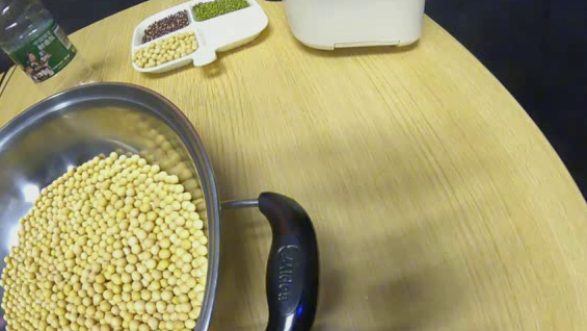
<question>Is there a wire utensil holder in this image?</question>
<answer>no</answer>
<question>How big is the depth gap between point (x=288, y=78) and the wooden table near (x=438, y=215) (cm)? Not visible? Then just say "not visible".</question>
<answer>9.9 cm</answer>
